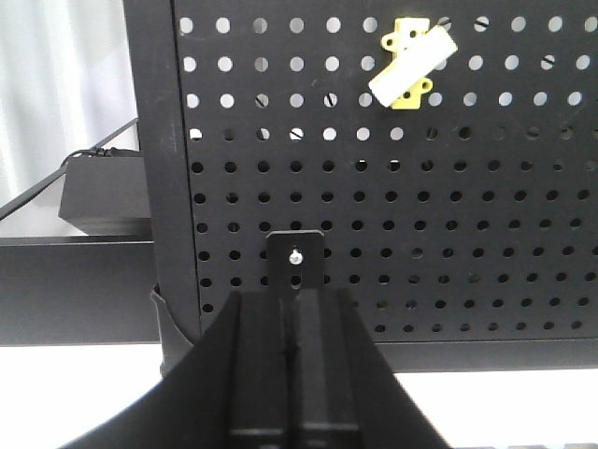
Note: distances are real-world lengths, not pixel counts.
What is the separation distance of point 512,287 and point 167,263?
0.183 meters

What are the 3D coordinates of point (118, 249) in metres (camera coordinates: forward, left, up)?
(0.270, 0.099, -0.026)

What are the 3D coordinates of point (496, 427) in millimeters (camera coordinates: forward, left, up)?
(254, -114, -122)

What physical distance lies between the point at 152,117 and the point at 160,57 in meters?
0.027

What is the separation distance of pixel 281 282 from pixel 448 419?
119 millimetres

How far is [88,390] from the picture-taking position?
0.268m

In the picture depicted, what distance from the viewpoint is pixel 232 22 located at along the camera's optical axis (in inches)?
7.75

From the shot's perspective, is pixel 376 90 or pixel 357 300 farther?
pixel 357 300

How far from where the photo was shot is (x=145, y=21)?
19.6cm

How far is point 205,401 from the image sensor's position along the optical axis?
6.9 cm

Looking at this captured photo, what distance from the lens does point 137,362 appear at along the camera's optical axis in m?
0.283

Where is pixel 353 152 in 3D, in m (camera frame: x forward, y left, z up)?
(0.220, -0.031, 0.025)

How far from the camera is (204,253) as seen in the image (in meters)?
0.240

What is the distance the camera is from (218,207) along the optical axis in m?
0.228

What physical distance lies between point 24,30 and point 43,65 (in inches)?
2.63

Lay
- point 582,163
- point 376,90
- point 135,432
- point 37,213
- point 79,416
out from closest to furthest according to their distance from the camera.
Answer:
point 135,432, point 376,90, point 582,163, point 79,416, point 37,213

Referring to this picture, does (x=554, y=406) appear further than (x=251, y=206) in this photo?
Yes

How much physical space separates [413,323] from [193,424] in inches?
8.39

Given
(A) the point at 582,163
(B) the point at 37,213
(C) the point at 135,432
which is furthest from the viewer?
(B) the point at 37,213

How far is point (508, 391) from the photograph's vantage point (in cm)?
26.1

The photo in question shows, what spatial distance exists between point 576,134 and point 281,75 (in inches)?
5.55

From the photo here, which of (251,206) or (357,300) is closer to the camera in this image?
(251,206)

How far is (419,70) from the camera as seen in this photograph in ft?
0.622
